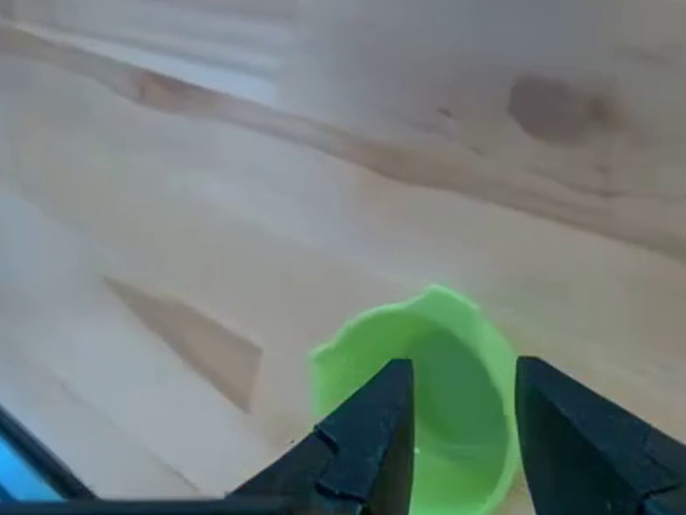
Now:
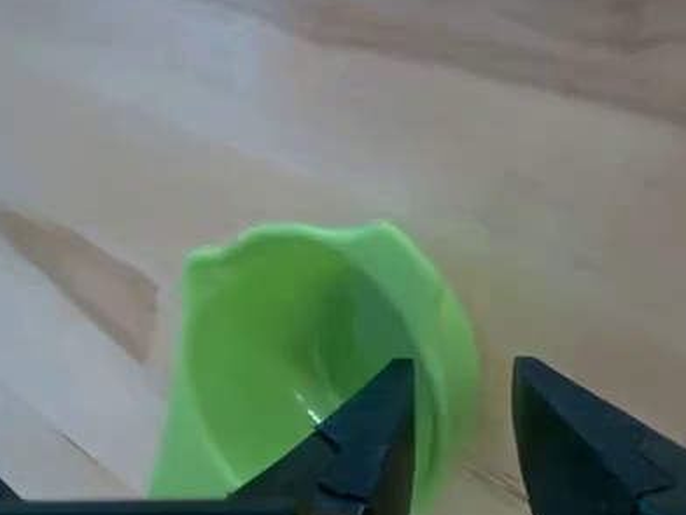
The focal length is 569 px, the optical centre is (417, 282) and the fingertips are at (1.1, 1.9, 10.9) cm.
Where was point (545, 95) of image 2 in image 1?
[554, 224]
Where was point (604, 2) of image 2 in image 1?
[589, 166]
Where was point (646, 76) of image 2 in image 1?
[621, 216]
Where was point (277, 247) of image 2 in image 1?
[373, 325]
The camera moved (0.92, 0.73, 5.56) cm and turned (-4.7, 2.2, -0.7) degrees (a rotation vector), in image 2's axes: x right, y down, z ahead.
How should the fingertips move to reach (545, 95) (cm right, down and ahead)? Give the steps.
Match in image 1: (554, 224)
Lens distortion: small
Without the rotation = (554, 224) rotated by (4.7, -2.2, 0.7) degrees = (534, 179)
Shift in y = 179 − 95 = 84 px
Pixels from centre = 179 − 282 = -103 px
Depth = (focal length × move down − pixels from centre × move ahead) / shift = (569 × 0.73 − (-103) × 5.56) / 84 = (415.37 − (-572.68)) / 84 = 988.05 / 84 = 11.8 cm
Right of the camera = (x − centre x) × depth / focal length = (545 − 417) × 11.8 / 569 = 2.7 cm
Down from the camera = (y − centre y) × depth / focal length = (95 − 282) × 11.8 / 569 = -3.9 cm
From the fingertips = (right, down, depth) − fingertips = (2.7, -3.9, 11.8) − (1.1, 1.9, 10.9) = (1.6, -5.8, 0.9) cm
Between the fingers? no
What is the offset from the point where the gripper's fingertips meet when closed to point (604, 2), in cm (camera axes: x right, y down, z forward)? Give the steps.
Match in image 1: (589, 166)
Lens distortion: small
Without the rotation = (589, 166) rotated by (4.7, -2.2, 0.7) degrees = (570, 120)
Shift in y = 120 − 2 = 118 px
Pixels from centre = 120 − 282 = -162 px
Depth = (focal length × move down − pixels from centre × move ahead) / shift = (569 × 0.73 − (-162) × 5.56) / 118 = (415.37 − (-900.72)) / 118 = 1316.09 / 118 = 11.2 cm
Right of the camera = (x − centre x) × depth / focal length = (604 − 417) × 11.2 / 569 = 3.7 cm
Down from the camera = (y − centre y) × depth / focal length = (2 − 282) × 11.2 / 569 = -5.5 cm
From the fingertips = (right, down, depth) − fingertips = (3.7, -5.5, 11.2) − (1.1, 1.9, 10.9) = (2.6, -7.4, 0.3) cm
Between the fingers? no
